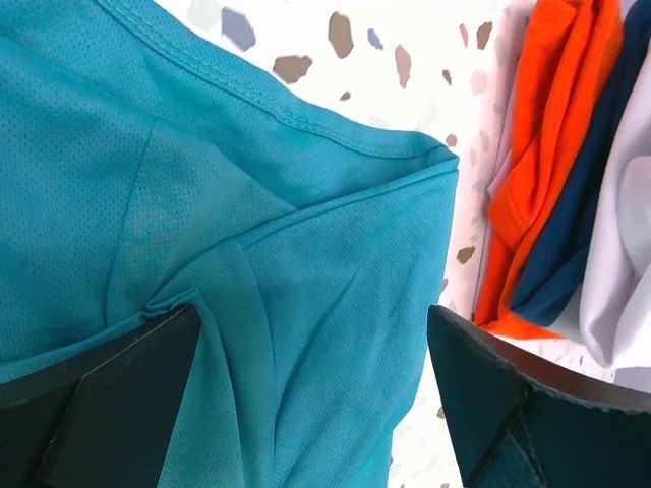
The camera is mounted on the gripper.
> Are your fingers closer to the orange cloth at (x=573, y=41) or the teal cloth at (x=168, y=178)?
the teal cloth
